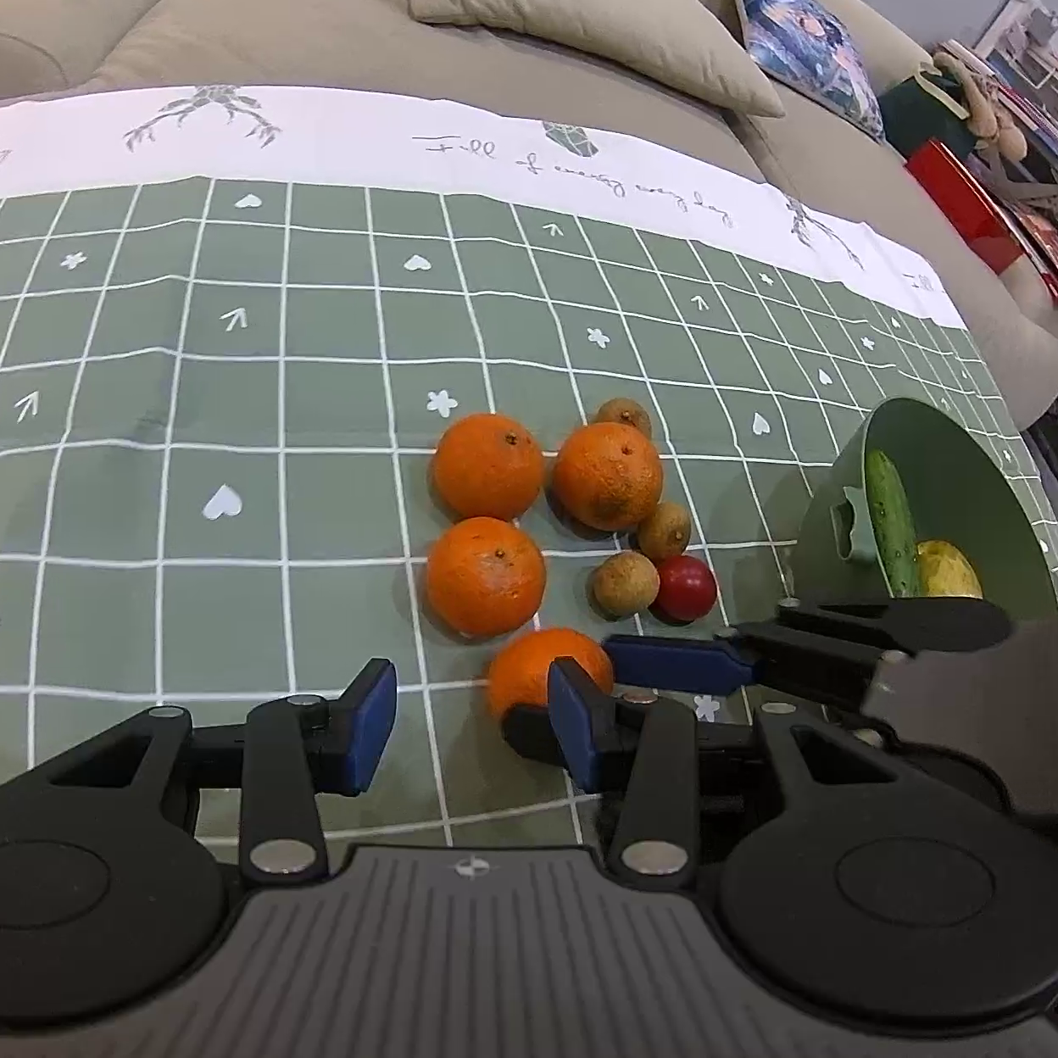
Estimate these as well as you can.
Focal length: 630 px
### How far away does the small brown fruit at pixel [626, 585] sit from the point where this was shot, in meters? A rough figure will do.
0.24

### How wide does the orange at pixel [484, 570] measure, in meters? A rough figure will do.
0.04

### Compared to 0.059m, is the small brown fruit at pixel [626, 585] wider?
no

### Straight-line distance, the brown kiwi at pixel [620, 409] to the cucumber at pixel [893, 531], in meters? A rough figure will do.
0.15

